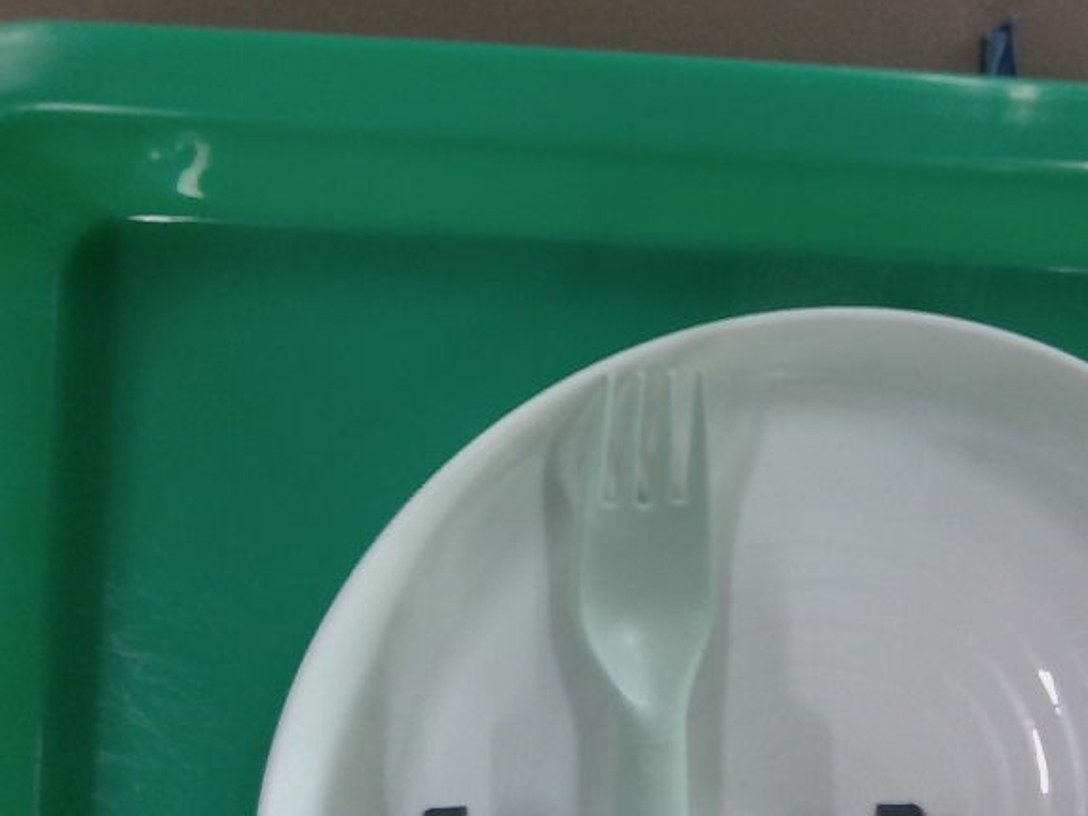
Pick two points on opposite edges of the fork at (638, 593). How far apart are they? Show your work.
Real span: about 2.4 cm
Endpoints: (574, 593), (714, 593)
Apparent span = 714 - 574 = 140 px
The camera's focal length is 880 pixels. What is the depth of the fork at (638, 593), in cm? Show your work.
Distance from the camera = focal length * real span / apparent span = 880 * 2.4 / 140 = 15.1 cm
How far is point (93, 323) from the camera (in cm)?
15.5
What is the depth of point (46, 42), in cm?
12.6
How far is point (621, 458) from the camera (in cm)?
14.7
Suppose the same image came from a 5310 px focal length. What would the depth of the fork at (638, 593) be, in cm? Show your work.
Distance from the camera = focal length * real span / apparent span = 5310 * 2.4 / 140 = 91.0 cm
